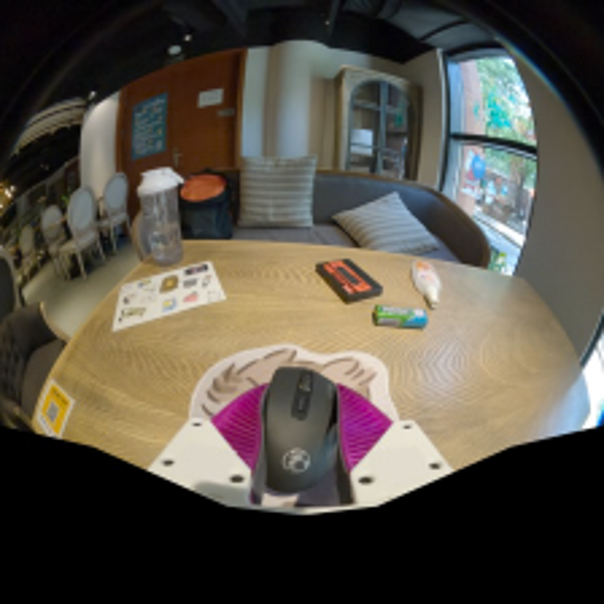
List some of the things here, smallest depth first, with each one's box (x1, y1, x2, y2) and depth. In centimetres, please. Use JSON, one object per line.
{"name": "green cylindrical package", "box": [372, 305, 429, 329], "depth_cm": 34.3}
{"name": "clear plastic water bottle", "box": [138, 167, 183, 264], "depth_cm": 36.4}
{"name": "sticker sheet", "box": [113, 262, 227, 332], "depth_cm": 42.1}
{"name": "white plastic bottle", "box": [413, 259, 442, 310], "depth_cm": 42.5}
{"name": "black red cassette box", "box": [315, 259, 383, 302], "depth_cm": 43.0}
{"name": "black bag", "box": [178, 170, 235, 240], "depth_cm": 107.0}
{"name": "striped pillow", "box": [332, 191, 440, 256], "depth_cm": 115.9}
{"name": "striped pillow", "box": [237, 156, 315, 227], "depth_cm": 121.9}

